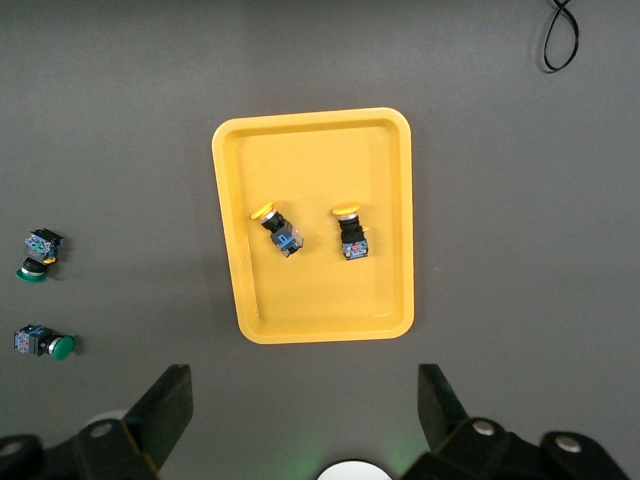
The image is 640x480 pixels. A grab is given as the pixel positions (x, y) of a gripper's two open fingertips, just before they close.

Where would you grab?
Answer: [[333, 234], [369, 225]]

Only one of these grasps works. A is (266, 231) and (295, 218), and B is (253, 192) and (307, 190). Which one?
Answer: A

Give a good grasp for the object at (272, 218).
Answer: [[267, 235], [294, 216]]

